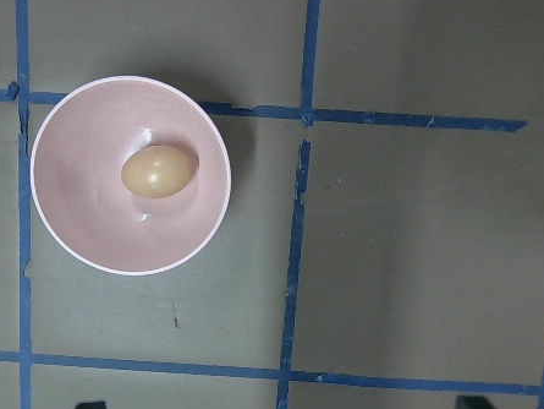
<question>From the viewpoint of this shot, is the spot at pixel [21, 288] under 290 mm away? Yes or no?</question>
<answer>No</answer>
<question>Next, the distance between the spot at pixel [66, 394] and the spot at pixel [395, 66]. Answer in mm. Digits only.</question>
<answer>418</answer>
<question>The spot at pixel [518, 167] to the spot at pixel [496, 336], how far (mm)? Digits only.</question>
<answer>154</answer>
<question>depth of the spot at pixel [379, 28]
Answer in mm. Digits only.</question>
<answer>470</answer>
